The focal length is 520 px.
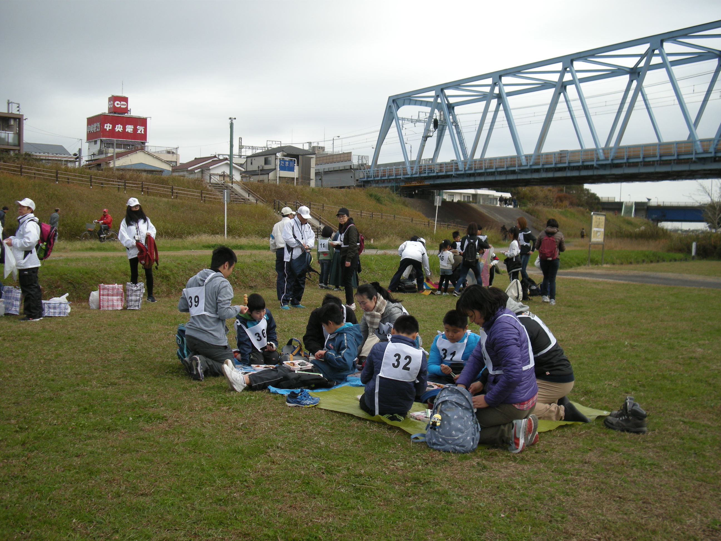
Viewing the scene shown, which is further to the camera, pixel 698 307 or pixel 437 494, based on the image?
pixel 698 307

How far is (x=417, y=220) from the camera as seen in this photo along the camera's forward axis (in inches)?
2029

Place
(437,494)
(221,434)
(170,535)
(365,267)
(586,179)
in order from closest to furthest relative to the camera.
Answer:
(170,535) < (437,494) < (221,434) < (365,267) < (586,179)

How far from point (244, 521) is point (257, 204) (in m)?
36.7

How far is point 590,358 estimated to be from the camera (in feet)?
24.1

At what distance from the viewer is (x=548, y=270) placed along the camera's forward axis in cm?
1247

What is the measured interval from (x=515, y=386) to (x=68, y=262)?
12.2 m

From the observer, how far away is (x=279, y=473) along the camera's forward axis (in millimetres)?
3514

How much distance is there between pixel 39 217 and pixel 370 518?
2842cm

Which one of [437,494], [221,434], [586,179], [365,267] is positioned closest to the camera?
[437,494]

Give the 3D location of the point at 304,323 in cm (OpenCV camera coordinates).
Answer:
(-99, 93, 915)

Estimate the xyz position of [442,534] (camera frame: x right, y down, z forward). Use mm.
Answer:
(457, 1470, 2895)

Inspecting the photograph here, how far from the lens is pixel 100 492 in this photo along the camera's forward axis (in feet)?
10.4

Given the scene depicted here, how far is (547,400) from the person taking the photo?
15.7ft

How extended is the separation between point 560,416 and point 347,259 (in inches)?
237

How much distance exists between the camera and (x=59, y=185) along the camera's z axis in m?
31.0

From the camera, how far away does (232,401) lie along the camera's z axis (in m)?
4.99

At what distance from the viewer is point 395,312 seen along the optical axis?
6121 mm

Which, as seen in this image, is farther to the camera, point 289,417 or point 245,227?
point 245,227

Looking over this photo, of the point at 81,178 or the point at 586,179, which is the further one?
the point at 586,179

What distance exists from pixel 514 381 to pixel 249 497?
6.93ft

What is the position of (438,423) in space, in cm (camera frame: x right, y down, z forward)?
(62, 121, 411)

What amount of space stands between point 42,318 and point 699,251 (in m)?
39.6
